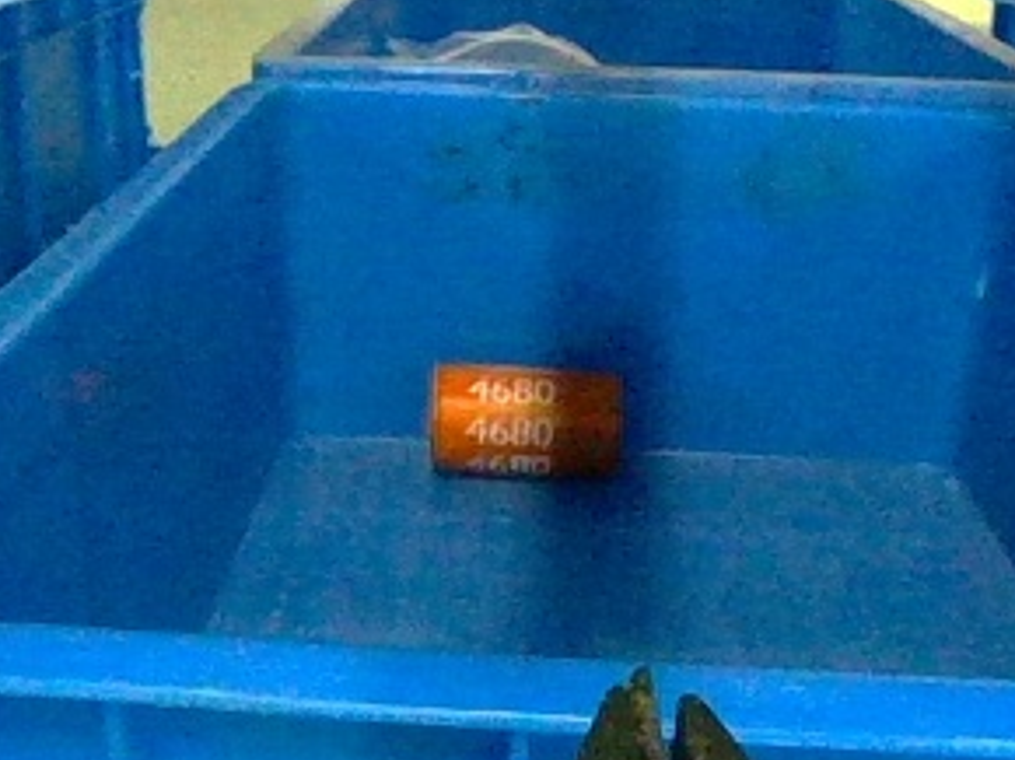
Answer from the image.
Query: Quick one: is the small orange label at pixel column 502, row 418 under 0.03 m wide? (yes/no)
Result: No.
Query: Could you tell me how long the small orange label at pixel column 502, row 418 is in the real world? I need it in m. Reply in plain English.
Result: 0.077 m end to end.
